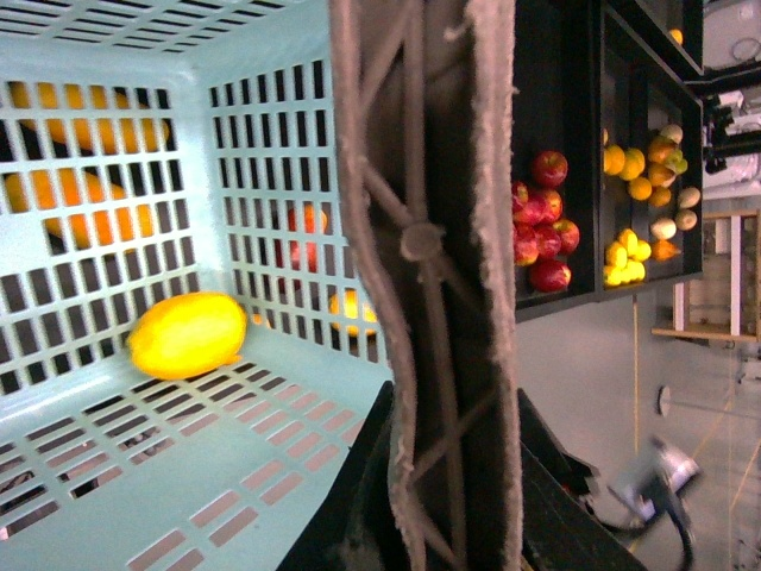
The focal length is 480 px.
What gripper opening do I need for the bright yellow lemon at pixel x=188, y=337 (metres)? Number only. 0.054
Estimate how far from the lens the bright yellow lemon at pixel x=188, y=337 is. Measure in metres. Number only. 0.310
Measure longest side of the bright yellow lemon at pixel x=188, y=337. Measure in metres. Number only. 0.077
